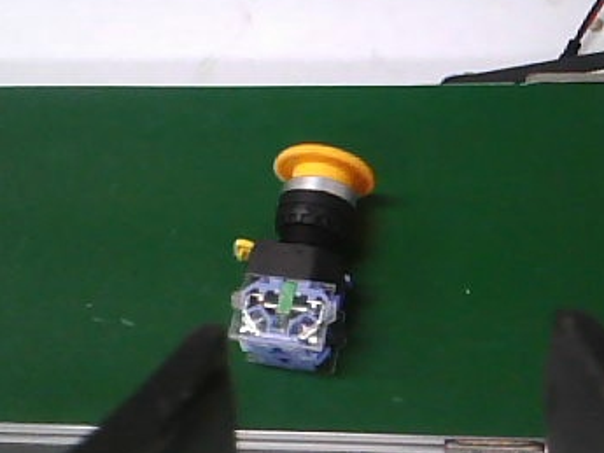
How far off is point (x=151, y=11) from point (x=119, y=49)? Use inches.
About 1.2 inches.

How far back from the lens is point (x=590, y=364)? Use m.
It's about 0.095 meters away.

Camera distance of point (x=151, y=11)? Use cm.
Looks like 49.3 centimeters.

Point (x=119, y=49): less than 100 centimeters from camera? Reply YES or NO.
YES.

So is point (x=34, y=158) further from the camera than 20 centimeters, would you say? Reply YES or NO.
YES.

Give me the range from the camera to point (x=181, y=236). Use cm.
Roughly 34.1 centimeters from the viewpoint.

